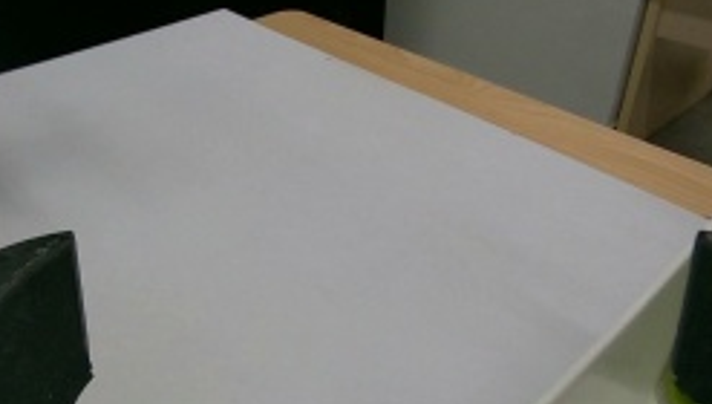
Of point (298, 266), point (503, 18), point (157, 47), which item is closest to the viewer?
point (298, 266)

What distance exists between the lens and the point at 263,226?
0.389m

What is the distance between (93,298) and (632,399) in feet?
0.882

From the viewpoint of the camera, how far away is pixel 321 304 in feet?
1.095

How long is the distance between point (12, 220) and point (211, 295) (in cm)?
15.9

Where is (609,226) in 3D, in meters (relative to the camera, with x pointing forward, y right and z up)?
(0.388, 0.153, -0.015)

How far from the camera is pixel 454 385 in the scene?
0.291 m

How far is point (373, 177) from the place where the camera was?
0.435 meters

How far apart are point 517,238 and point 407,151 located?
0.116 metres

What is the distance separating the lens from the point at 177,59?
612 millimetres

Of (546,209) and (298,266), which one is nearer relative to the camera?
(298,266)

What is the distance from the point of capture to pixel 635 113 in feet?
5.130

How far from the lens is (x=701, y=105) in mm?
1869

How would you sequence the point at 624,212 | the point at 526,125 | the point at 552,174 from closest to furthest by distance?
the point at 624,212 → the point at 552,174 → the point at 526,125

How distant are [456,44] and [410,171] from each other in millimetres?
1377

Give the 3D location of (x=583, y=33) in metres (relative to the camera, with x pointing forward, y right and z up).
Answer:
(1.496, 0.528, 0.393)

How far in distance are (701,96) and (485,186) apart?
174.1cm

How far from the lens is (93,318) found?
0.324 metres

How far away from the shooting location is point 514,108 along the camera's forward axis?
55.8 cm

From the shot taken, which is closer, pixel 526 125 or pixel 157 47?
pixel 526 125

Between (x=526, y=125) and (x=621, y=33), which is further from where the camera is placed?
(x=621, y=33)

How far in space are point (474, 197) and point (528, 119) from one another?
16.0cm

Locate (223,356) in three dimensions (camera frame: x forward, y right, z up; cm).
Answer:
(30.4, -6.5, -7.6)
